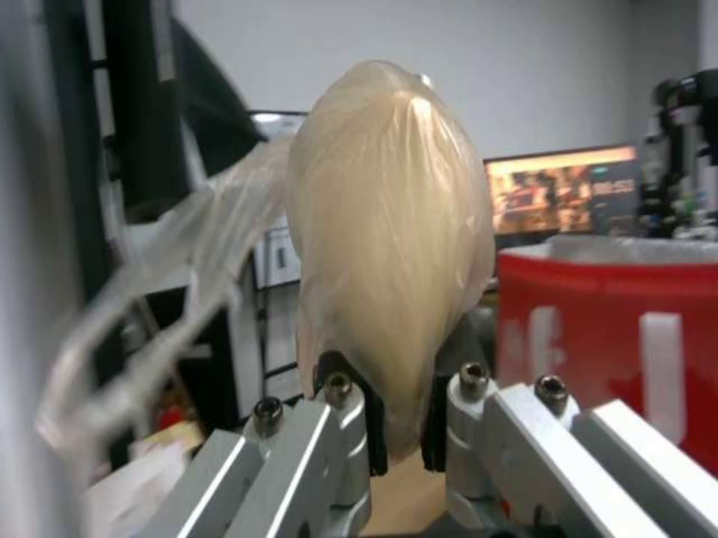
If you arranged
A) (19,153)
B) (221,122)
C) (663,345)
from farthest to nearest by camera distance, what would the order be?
(221,122), (19,153), (663,345)

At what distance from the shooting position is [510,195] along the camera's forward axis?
1.55 metres

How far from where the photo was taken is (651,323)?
0.31 m

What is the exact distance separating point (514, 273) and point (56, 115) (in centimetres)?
66.3

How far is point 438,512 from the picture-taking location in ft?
1.78

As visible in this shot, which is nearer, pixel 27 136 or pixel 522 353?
pixel 522 353

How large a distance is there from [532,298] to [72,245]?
0.68 metres

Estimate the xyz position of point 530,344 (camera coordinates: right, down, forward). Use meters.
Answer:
(0.193, 0.057, 0.414)

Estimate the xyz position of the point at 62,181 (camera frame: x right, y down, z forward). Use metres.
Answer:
(-0.452, -0.110, 0.563)

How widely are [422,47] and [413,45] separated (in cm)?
8.4

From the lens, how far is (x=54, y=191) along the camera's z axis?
571mm

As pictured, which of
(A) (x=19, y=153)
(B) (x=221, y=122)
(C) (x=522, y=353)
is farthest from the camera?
(B) (x=221, y=122)

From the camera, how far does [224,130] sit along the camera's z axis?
111.5 cm

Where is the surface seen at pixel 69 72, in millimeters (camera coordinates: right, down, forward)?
(-430, -229, 548)

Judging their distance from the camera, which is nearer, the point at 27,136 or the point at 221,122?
the point at 27,136

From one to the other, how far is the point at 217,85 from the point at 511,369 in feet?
3.30

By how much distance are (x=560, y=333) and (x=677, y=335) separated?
0.10m

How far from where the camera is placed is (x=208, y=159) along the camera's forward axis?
1086 mm

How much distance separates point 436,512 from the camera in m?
0.54

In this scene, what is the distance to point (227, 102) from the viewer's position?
1114 millimetres

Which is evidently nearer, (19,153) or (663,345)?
(663,345)

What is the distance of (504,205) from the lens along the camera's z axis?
1.55 m
